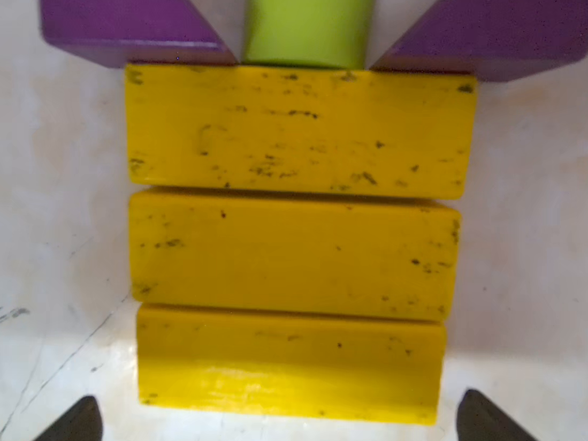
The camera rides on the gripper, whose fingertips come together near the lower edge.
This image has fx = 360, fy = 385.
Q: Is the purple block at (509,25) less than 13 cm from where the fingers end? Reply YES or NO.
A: YES
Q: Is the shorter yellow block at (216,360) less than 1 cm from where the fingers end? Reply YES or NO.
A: NO
